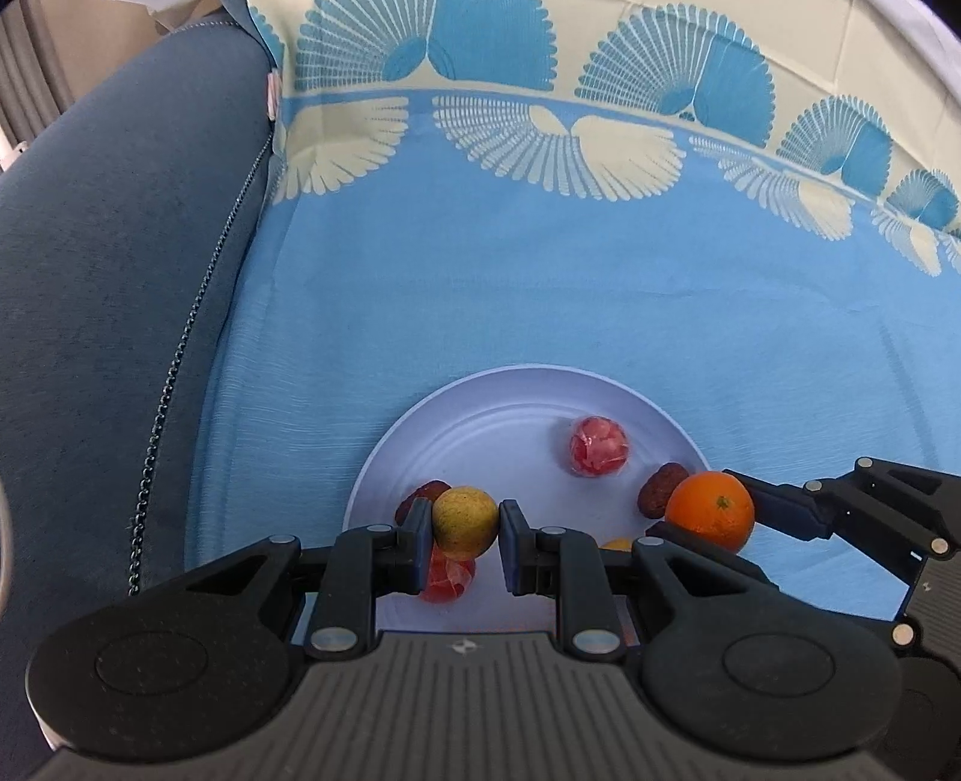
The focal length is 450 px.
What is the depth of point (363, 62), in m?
0.338
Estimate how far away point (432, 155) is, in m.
0.379
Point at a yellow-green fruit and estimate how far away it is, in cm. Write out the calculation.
Pixel: (465, 513)
Edges: (465, 486), (465, 560)
Size in the image = 560 - 486 = 74 px
Physical size ≈ 2.4 cm
Distance from the camera = focal length × physical size / size in the image = 450 × 2.4 / 74 = 14.6 cm
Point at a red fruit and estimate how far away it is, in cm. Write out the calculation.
Pixel: (599, 443)
Edges: (599, 417), (599, 475)
Size in the image = 475 - 417 = 58 px
Physical size ≈ 3.0 cm
Distance from the camera = focal length × physical size / size in the image = 450 × 3.0 / 58 = 23.3 cm
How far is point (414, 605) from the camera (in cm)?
19.6
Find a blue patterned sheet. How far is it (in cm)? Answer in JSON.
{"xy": [465, 212], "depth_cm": 34.2}
